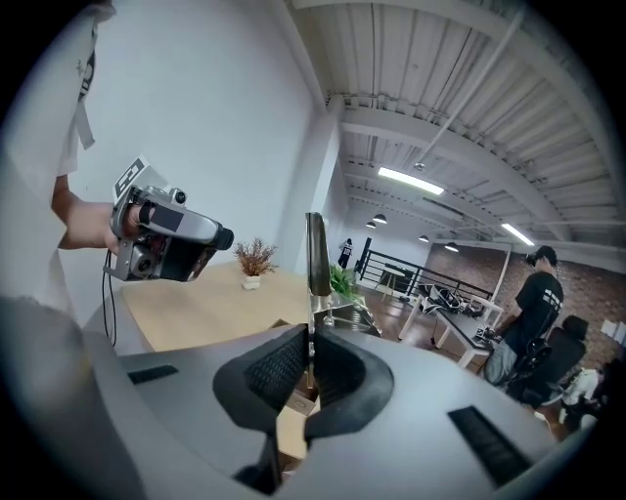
> the depth at the surface at (299, 293) in metres?
0.88 m
> Please compute the straight-line distance between the surface at (237, 289) and the surface at (299, 293). Use metres.
0.36 m
> The surface at (405, 187): less than 2 m from camera?
no
> Quick one: depth of the surface at (203, 274) in metres?
0.73 m
> Which is more close to camera, the surface at (237, 289) or the surface at (330, 163)?
the surface at (237, 289)
> From the viewpoint of this shot, is the surface at (334, 126) under 3 m away?
yes
> Does the surface at (395, 193) sit beyond the 3 m mark from the camera?
yes
